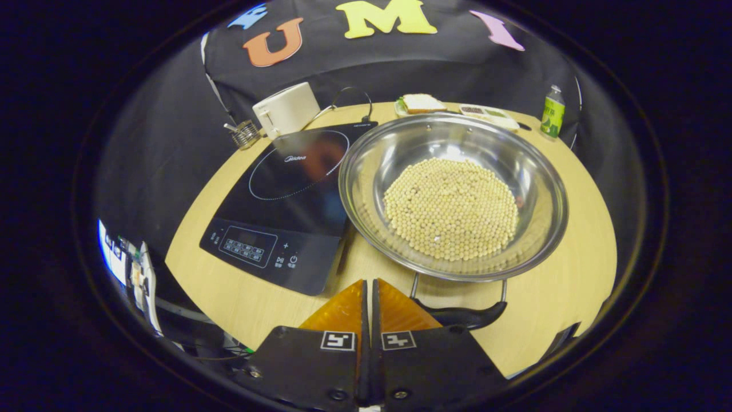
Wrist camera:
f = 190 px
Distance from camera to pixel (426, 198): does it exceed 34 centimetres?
Nope
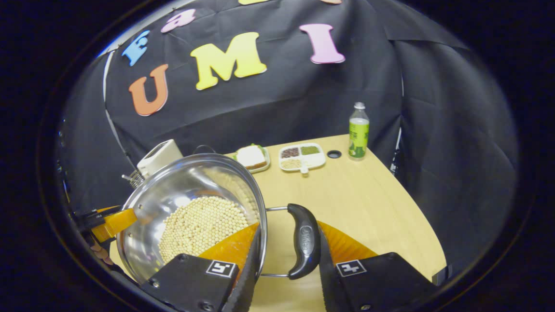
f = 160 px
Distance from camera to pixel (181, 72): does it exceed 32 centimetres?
Yep
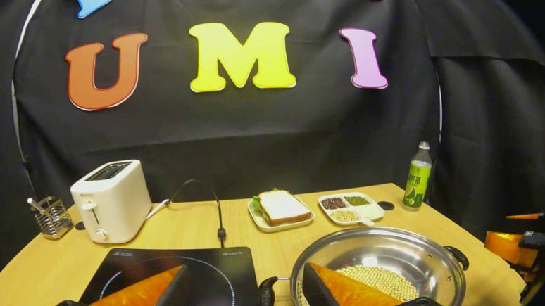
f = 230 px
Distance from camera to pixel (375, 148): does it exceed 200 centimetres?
Nope
